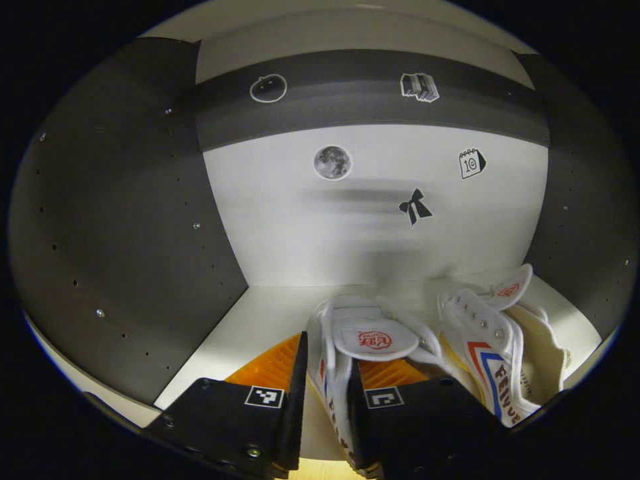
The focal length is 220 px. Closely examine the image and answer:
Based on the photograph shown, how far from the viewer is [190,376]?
0.459 ft

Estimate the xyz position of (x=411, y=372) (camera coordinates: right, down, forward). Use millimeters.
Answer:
(45, 76, 81)

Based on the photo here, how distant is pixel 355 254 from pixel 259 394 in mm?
228

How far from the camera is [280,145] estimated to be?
203 millimetres

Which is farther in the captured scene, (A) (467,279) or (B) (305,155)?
(A) (467,279)

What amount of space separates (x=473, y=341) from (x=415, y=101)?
256 millimetres

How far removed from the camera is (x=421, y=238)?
25.0 centimetres

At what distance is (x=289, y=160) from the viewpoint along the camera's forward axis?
0.212m

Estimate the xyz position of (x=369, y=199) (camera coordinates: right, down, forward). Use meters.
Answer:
(0.054, -0.052, 0.228)

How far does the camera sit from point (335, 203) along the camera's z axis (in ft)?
0.772

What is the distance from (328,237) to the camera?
0.261 m

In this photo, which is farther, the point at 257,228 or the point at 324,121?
the point at 257,228

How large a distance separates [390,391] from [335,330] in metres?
0.071

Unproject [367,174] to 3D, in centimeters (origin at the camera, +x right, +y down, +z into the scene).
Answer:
(4.9, -8.0, 21.3)

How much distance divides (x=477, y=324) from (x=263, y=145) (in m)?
0.271

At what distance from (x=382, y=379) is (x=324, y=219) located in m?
0.199

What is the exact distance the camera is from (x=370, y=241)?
259 millimetres

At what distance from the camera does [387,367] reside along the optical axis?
9.0 centimetres

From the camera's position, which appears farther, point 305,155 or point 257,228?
point 257,228

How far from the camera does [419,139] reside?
0.184m

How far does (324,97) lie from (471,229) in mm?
258
